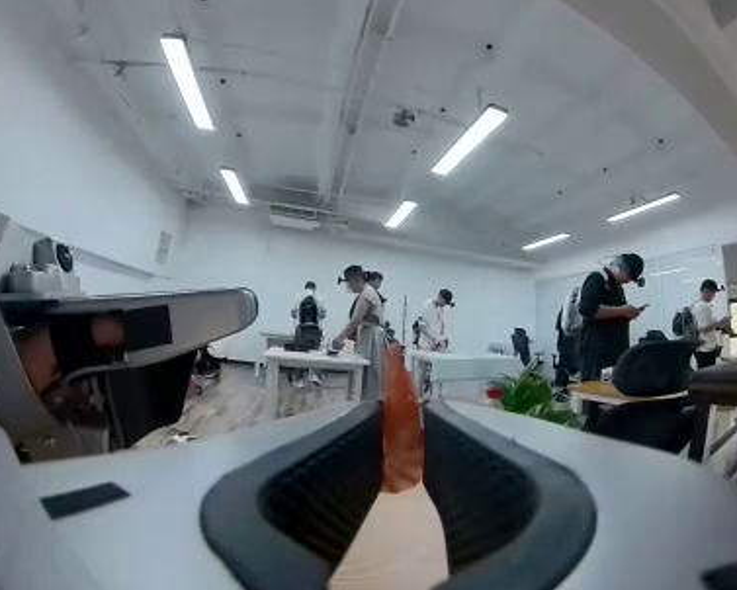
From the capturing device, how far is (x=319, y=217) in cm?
568.5

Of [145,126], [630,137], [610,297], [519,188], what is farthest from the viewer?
[519,188]

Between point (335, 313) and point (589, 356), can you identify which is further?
point (335, 313)

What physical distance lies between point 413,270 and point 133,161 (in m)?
5.37

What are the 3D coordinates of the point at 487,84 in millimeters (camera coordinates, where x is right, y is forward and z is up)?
(1279, 2598, 2305)

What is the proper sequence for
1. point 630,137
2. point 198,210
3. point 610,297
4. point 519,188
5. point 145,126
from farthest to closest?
point 198,210 → point 519,188 → point 145,126 → point 630,137 → point 610,297

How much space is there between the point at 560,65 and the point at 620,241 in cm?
403.2

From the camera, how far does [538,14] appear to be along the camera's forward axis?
161.4cm

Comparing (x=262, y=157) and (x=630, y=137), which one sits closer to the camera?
(x=630, y=137)

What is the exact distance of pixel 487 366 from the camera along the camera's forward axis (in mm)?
3628

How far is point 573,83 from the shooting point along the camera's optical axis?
2.25 metres

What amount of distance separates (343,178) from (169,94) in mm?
2909

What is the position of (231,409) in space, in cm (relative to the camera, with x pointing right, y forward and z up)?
(-156.8, 322.4, -131.9)

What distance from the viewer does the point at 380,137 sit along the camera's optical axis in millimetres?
3856

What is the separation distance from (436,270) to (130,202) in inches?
225.94

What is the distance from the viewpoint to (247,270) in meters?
5.83

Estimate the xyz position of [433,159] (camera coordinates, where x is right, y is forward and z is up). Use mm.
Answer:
(1000, 4282, 2147)

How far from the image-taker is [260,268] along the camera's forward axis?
5.87 m

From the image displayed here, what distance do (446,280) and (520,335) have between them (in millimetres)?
2179

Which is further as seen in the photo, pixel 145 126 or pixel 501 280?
pixel 501 280

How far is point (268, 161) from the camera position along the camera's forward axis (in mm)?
4416

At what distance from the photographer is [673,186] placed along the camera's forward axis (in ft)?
11.32

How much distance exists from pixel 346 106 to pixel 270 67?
0.97 m
